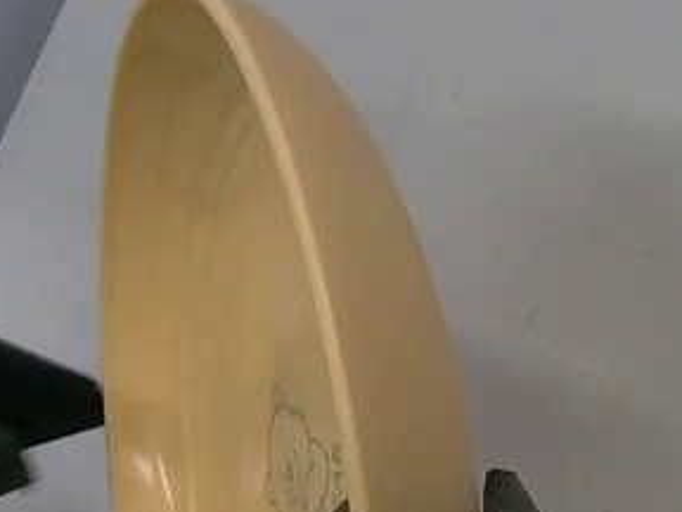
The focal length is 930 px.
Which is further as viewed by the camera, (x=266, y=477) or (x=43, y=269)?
(x=43, y=269)

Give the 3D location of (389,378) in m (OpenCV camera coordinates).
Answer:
(0.006, 0.014, 0.107)

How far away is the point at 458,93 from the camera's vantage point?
17.76 inches

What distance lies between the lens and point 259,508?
223 millimetres

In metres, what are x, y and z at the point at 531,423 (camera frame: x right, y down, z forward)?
(0.075, 0.066, 0.358)

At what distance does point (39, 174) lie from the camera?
679 millimetres

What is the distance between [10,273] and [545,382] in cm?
42.2

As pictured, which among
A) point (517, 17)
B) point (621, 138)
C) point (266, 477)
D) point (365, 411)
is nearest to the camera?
point (365, 411)

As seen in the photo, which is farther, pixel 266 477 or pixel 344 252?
pixel 266 477

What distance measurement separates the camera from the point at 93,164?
0.64 meters

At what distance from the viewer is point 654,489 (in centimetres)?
31.5

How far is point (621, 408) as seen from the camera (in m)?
0.34

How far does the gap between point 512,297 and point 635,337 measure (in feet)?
0.20

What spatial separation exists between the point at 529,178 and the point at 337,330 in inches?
12.36

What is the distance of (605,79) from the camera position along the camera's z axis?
398mm

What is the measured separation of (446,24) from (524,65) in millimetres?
59

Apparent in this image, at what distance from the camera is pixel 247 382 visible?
233 mm

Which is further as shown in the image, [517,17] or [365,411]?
[517,17]

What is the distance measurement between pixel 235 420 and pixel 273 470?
2.4cm

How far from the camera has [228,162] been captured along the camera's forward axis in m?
0.23

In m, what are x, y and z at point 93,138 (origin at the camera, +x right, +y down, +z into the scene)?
(-0.158, -0.073, 0.649)

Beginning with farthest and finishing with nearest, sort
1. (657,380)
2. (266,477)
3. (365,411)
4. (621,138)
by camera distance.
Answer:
(621,138) > (657,380) > (266,477) > (365,411)

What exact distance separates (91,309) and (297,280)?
1.309 feet
